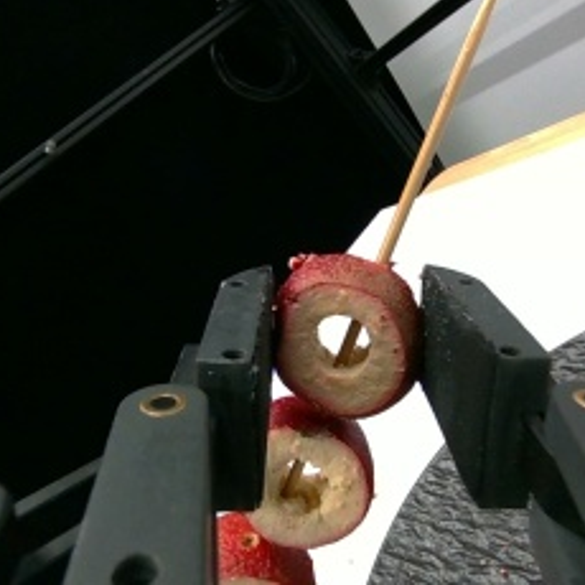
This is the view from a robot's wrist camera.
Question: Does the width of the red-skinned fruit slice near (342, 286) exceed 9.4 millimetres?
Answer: Yes.

